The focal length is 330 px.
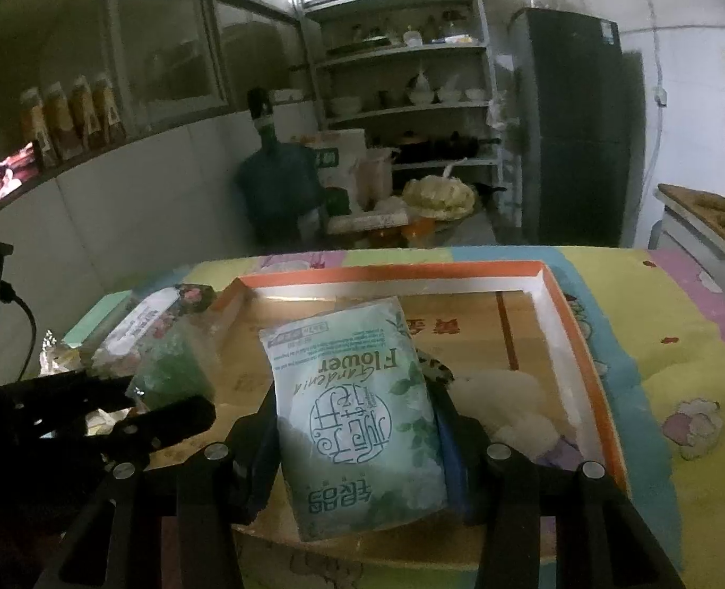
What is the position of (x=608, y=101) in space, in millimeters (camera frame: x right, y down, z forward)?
(1301, -1038, 1133)

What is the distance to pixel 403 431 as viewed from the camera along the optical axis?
9.0cm

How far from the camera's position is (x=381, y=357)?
104 mm

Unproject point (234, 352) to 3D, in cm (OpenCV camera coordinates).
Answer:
(-11.2, 5.0, 27.0)

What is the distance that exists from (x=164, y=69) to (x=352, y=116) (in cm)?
118.2

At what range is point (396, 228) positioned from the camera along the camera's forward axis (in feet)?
3.13

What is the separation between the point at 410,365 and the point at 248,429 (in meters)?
0.06

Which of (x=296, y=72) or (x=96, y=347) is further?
(x=296, y=72)

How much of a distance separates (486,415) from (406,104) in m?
1.93

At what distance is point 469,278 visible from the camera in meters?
0.27

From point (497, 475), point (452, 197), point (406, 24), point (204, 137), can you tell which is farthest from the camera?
point (406, 24)

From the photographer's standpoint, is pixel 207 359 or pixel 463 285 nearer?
pixel 207 359

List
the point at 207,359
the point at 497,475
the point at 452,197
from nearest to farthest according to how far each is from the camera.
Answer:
the point at 497,475, the point at 207,359, the point at 452,197

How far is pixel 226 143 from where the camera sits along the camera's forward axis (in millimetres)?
907

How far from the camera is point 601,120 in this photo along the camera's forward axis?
3.981 feet

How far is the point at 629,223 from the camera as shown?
152.6cm

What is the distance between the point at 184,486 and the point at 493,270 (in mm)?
267

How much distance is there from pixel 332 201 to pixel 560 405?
1150mm

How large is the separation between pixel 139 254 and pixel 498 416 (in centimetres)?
74.2

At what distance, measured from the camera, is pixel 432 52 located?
1.45 meters

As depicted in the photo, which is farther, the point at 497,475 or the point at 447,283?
the point at 447,283

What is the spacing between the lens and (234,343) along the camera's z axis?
28.1 centimetres

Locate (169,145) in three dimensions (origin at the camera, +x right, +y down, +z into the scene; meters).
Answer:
(-0.494, -0.387, 0.671)
